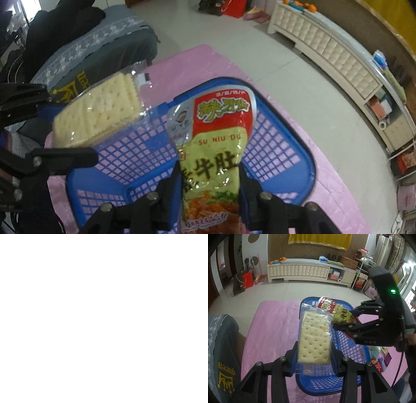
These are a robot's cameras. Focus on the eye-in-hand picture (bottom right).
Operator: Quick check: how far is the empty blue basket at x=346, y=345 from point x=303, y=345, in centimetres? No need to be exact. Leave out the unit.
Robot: 20
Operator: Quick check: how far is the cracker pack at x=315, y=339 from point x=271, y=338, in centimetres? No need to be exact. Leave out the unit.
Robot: 25
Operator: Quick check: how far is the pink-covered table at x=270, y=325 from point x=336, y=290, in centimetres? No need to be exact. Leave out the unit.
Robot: 137
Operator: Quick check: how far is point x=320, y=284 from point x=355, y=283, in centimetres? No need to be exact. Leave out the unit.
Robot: 79
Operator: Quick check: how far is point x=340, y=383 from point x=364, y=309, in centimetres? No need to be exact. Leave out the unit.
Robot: 18
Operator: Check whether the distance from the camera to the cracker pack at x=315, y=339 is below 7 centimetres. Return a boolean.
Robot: False
